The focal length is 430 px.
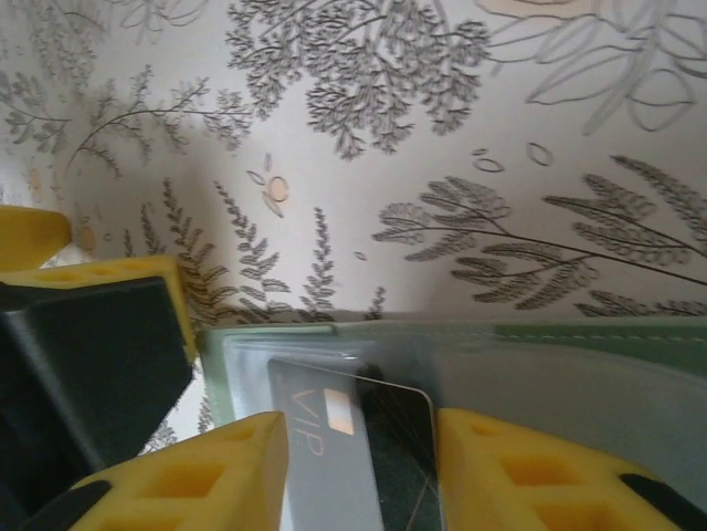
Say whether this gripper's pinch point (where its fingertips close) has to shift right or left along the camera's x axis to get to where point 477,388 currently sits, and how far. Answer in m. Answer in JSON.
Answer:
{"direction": "right", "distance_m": 0.026}

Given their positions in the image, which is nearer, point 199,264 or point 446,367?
point 446,367

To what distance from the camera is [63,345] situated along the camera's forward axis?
0.320ft

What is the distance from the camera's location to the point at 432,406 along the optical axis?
10.5 centimetres

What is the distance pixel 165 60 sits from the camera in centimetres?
14.7

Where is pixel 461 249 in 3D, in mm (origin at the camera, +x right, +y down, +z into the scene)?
(24, -4, 97)

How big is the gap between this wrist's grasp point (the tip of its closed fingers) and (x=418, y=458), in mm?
24

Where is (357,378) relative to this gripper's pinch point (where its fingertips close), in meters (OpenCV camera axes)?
(-0.001, -0.005, 0.024)

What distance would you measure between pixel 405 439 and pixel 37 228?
18.9cm

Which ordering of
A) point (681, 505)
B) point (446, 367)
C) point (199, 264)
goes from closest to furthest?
point (681, 505) → point (446, 367) → point (199, 264)

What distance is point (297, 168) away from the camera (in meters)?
0.121

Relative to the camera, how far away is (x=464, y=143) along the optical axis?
9.3cm

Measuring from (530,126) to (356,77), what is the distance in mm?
44

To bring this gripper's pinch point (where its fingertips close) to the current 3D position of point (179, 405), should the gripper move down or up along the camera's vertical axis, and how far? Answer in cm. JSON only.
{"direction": "down", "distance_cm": 2.2}

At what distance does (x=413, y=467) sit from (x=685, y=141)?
0.298ft

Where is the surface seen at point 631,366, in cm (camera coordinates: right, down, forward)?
(5.2, 1.9, 8.0)

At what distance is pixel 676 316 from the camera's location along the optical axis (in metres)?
0.076

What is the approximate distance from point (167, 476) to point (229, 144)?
98 millimetres

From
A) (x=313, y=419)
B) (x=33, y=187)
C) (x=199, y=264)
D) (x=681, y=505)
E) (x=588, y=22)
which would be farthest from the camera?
(x=33, y=187)

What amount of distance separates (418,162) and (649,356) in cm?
6.1

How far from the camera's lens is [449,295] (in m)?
0.101

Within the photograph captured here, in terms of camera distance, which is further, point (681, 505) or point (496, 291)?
point (496, 291)

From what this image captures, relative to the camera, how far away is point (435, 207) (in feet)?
0.326

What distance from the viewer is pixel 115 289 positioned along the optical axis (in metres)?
0.108

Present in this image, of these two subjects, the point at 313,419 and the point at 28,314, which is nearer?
the point at 28,314

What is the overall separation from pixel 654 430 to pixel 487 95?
72 millimetres

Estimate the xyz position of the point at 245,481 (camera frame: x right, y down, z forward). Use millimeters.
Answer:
(-17, 32, 64)
